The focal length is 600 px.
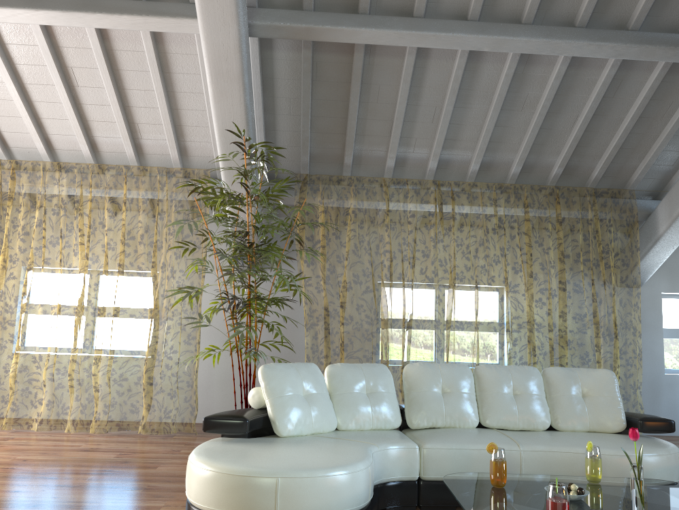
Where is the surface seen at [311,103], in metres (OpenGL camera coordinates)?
(-0.25, 1.37, -5.47)

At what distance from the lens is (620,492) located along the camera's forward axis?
2657mm

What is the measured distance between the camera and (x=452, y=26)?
182 inches

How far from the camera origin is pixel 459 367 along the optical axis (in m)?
4.05

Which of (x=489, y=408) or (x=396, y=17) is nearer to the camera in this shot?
(x=489, y=408)

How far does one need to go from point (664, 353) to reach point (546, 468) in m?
4.45

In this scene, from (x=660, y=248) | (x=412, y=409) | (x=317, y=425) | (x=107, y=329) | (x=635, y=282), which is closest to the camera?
(x=317, y=425)

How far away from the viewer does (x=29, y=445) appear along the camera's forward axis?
491 cm

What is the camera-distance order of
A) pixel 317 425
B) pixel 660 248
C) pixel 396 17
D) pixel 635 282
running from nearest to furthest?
pixel 317 425, pixel 396 17, pixel 660 248, pixel 635 282

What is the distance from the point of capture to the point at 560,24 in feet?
15.7

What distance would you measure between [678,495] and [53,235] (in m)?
13.8

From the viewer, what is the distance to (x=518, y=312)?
442 inches

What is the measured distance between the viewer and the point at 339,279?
12092mm

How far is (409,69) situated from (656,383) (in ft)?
15.0

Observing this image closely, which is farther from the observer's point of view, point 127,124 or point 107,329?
point 107,329

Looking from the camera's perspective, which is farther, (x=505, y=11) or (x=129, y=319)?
(x=129, y=319)

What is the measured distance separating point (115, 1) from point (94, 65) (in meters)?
0.79

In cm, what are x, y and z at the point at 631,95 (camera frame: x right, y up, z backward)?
(260, 142, -536)

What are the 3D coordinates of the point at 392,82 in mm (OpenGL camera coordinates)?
(466, 1503, -5266)

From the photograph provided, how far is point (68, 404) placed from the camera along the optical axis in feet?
42.4

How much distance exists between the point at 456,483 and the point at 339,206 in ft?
30.7

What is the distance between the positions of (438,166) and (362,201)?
5989mm

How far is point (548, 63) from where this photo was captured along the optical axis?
5.08 metres
